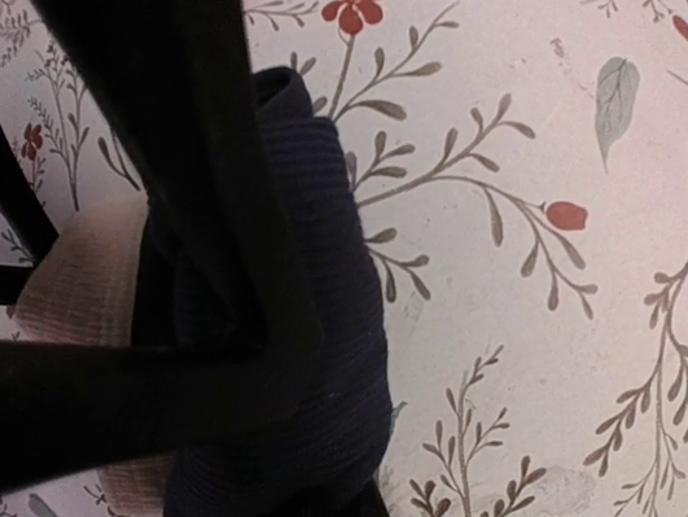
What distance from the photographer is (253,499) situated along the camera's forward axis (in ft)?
0.248

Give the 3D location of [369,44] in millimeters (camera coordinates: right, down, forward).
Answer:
(7, -56, 106)

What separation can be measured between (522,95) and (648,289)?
58mm

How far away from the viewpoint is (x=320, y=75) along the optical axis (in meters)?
0.109

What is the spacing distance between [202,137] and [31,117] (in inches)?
5.80

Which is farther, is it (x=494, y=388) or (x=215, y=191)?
(x=494, y=388)

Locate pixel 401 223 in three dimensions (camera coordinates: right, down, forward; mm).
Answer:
(14, -8, 105)

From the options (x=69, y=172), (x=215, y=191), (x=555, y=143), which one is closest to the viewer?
(x=215, y=191)

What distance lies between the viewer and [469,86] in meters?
0.101

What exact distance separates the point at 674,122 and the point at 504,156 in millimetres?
50

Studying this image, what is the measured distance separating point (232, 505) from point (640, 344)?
0.102 meters

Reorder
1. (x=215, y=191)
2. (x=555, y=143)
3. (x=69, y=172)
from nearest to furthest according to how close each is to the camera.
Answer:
(x=215, y=191)
(x=555, y=143)
(x=69, y=172)

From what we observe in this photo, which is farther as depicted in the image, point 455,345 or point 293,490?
point 455,345

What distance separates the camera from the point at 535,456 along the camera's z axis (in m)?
0.098

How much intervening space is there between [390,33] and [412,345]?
8.0 centimetres

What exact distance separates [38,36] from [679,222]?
0.226 m

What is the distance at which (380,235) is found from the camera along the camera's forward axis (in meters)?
0.106

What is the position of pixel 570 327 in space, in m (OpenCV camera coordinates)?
(0.055, 0.016, 0.097)

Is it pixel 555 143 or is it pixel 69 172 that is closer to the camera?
pixel 555 143

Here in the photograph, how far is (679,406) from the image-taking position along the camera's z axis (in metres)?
0.089

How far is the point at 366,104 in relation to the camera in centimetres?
10.7

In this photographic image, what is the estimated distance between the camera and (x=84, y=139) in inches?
4.93

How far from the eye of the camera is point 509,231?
0.100 metres
